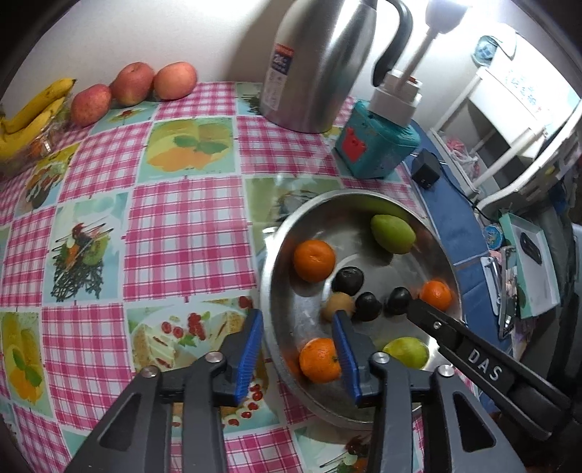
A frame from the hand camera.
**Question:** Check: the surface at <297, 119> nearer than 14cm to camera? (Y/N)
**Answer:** N

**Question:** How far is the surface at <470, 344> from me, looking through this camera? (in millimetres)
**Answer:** 77

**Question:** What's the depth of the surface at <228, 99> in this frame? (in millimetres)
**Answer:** 281

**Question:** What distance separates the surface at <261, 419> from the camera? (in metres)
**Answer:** 0.15

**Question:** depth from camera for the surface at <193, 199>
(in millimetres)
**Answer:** 202

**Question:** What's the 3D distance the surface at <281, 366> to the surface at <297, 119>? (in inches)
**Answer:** 12

